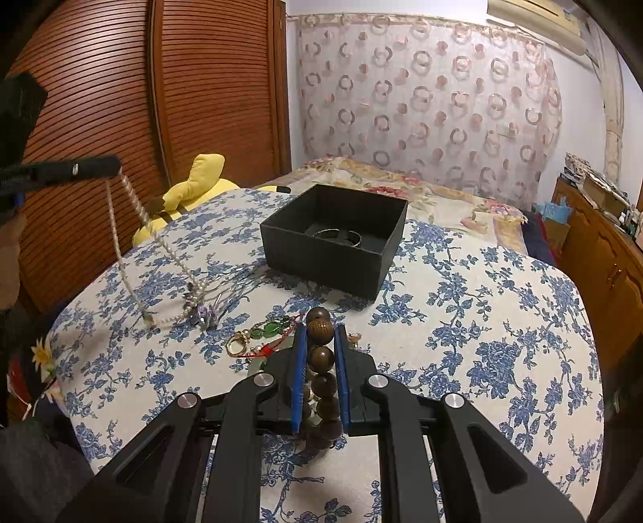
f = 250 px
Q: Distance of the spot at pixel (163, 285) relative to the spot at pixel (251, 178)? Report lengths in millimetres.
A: ~1095 mm
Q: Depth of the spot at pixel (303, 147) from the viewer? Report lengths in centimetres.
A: ~221.1 cm
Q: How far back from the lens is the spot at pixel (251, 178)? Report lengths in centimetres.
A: ~121.7 cm
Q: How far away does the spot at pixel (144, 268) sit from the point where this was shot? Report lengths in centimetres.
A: ~29.2 cm
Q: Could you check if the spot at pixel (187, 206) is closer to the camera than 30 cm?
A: no
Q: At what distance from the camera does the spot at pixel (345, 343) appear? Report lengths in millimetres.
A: ~104 mm
